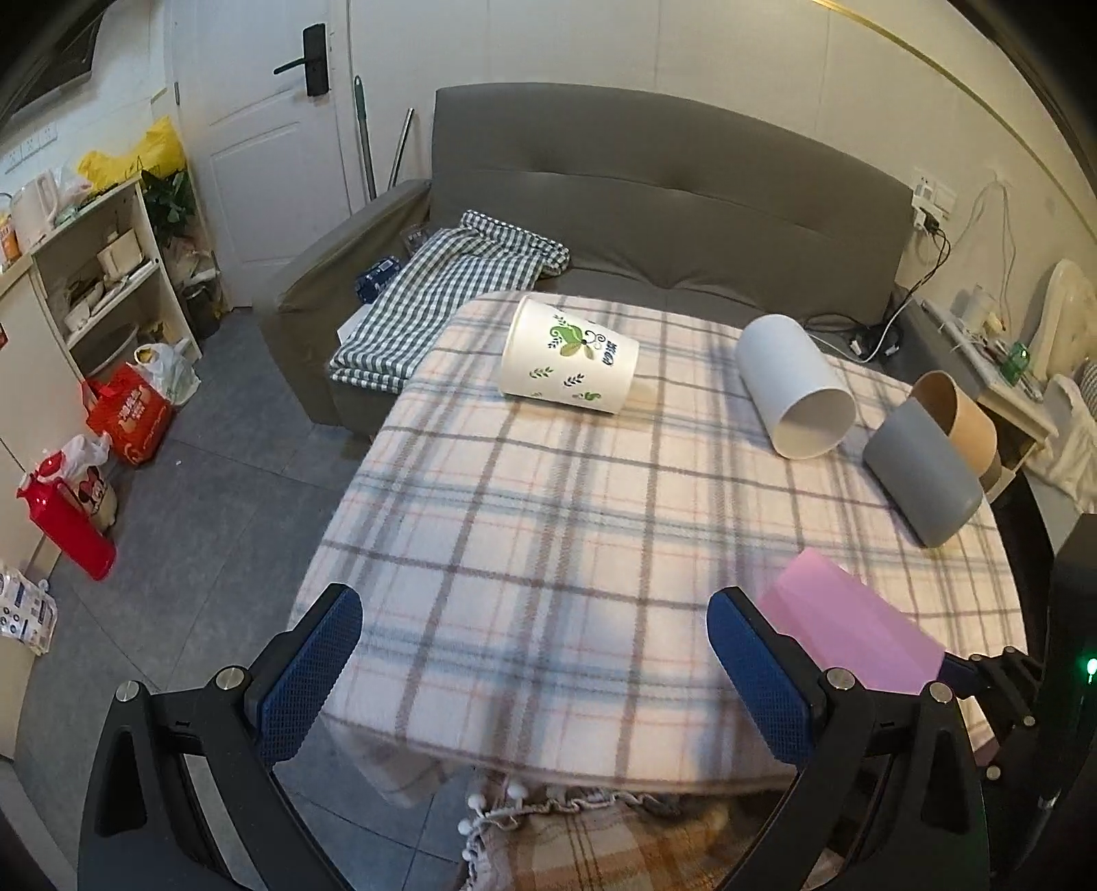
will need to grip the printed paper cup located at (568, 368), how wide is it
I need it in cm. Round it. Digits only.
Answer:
6
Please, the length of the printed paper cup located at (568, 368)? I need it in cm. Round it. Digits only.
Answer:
8
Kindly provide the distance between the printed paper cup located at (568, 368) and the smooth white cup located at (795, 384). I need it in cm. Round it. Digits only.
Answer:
15
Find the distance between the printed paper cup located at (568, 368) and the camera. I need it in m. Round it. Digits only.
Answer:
0.25
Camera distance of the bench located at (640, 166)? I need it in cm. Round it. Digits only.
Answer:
71
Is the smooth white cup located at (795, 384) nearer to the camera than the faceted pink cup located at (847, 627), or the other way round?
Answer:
faceted pink cup
